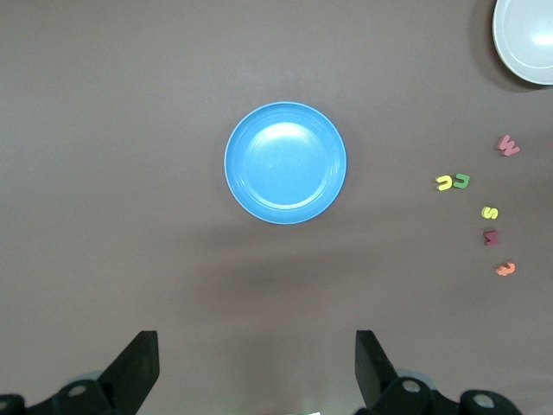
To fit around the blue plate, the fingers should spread 19.6 centimetres.
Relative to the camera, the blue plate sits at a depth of 55.8 centimetres.
